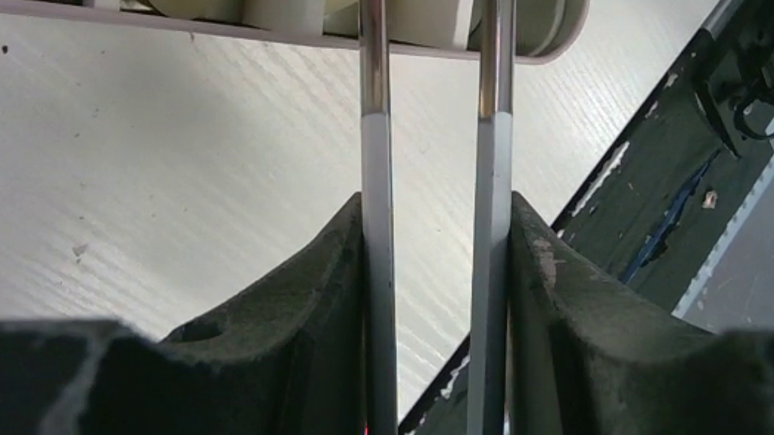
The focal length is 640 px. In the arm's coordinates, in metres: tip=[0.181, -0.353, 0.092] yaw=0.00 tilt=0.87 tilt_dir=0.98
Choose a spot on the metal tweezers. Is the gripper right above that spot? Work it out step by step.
Metal tweezers: at (494, 130)
Spot straight below the gripper: (303, 140)
Offset right in the picture ≈ -0.010 m, ignoring height (the point only appears right of the landing spot because of the viewpoint)
Offset up in the picture ≈ 0.025 m
Picture right, in the arm's axes = (cos(yaw), sin(yaw)) = (cos(0.00), sin(0.00)) = (1.000, 0.000)
Picture up, in the arm's axes = (-sin(yaw), cos(yaw)) = (0.000, 1.000)
Move = offset right × picture right + offset up × picture up = -0.010 × (1.000, 0.000) + 0.025 × (0.000, 1.000) = (-0.010, 0.025) m
Goal = tip + move = (0.181, -0.353) + (-0.010, 0.025) = (0.171, -0.328) m
Length of the move = √((-0.010)² + 0.025²) = 0.027 m
Lined up (within 0.02 m)? 0.027 ≥ 0.02, so no
